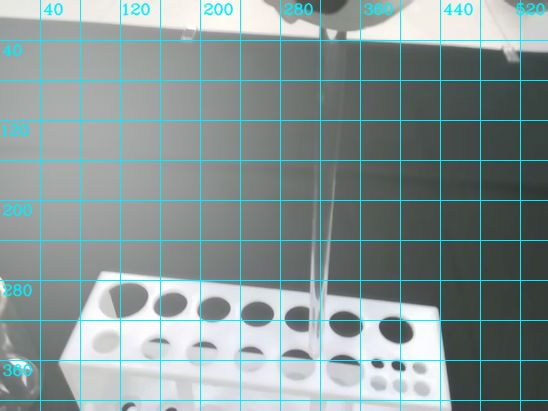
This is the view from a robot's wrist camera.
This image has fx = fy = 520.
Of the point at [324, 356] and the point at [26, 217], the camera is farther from the point at [26, 217].
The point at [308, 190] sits 0.56 m from the camera.
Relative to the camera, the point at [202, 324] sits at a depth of 0.33 m.
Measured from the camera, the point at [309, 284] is 0.47 m away.
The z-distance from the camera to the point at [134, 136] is 0.62 m.
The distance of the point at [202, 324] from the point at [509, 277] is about 0.30 m.
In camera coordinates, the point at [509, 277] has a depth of 0.48 m.
